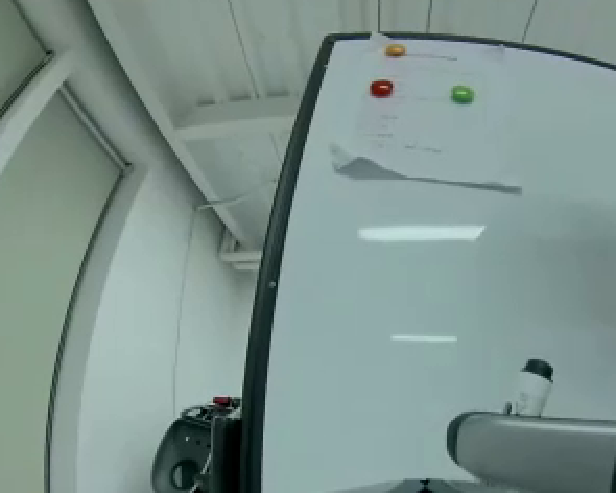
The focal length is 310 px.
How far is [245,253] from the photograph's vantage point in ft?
9.118

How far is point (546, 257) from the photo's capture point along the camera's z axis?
0.235 meters

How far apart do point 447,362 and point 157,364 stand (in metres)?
2.132

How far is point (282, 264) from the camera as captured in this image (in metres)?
0.300

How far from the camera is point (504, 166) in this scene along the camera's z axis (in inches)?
11.76

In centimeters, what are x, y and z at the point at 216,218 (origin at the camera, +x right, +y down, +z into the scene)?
(-71.9, -22.9, 265.4)

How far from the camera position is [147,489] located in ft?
5.287

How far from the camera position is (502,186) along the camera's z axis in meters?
0.285

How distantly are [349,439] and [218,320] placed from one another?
2.551m

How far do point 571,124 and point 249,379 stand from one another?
46.4 centimetres

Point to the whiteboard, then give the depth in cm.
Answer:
(591, 264), 21.7 cm

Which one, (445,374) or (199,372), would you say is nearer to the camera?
(445,374)

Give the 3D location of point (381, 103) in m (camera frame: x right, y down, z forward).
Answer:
(0.081, -0.181, 0.390)

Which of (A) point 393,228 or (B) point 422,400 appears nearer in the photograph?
(B) point 422,400

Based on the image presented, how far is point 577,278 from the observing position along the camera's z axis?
0.707 feet

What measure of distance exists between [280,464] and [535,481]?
196 millimetres

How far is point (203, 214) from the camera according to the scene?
8.181 feet
